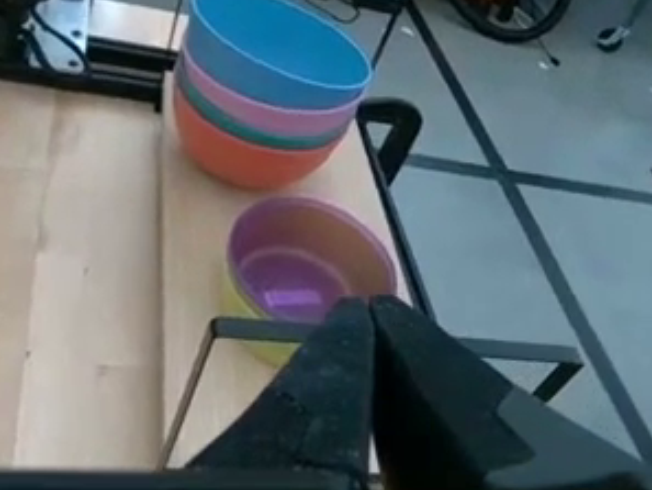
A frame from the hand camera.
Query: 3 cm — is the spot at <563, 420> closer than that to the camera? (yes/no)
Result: No
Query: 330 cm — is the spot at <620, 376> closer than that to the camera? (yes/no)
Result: Yes
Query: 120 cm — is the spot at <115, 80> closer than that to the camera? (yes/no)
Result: Yes
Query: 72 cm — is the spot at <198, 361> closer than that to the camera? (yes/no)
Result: Yes
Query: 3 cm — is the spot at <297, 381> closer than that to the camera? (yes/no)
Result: No
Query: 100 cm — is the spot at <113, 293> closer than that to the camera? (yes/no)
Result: Yes
